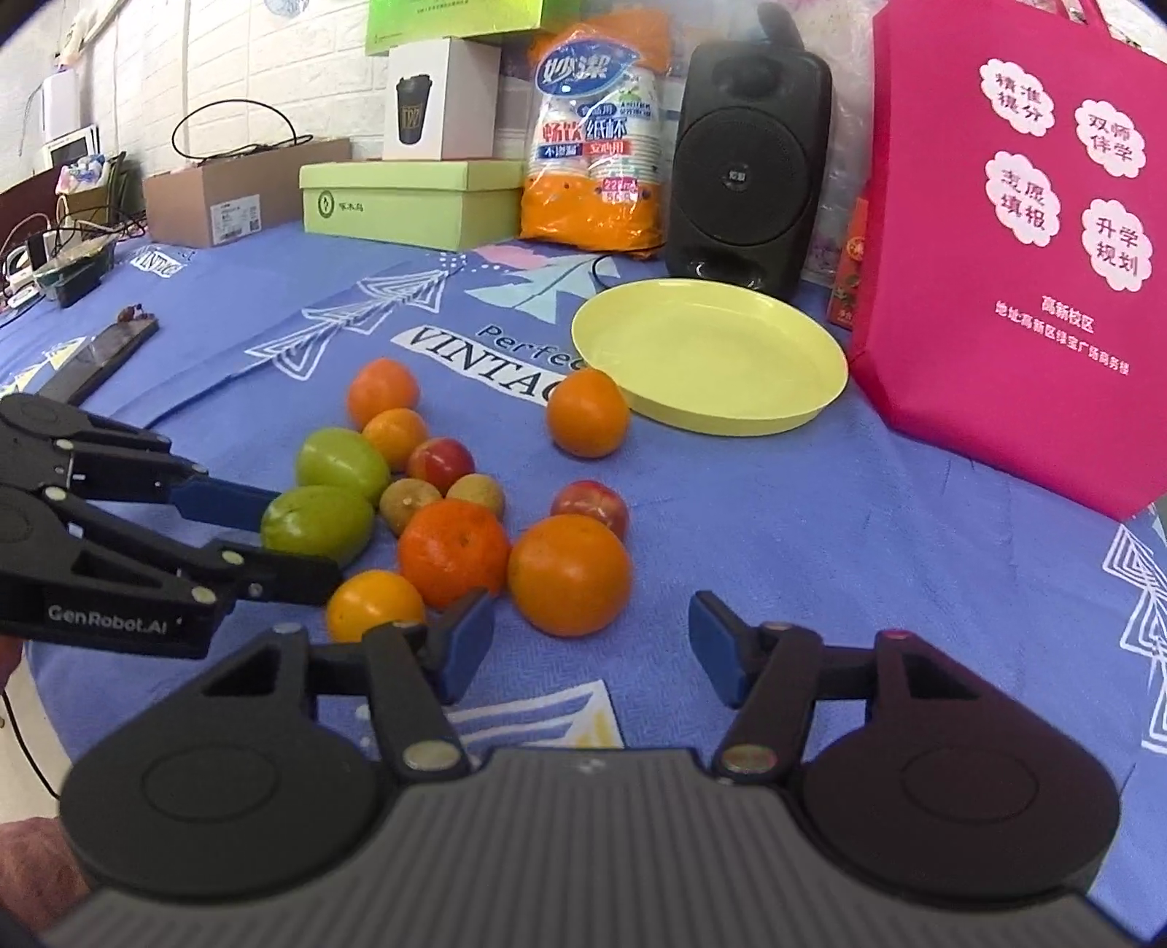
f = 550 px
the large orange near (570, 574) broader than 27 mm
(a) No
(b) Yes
b
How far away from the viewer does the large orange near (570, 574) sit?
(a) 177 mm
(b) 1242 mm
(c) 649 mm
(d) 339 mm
a
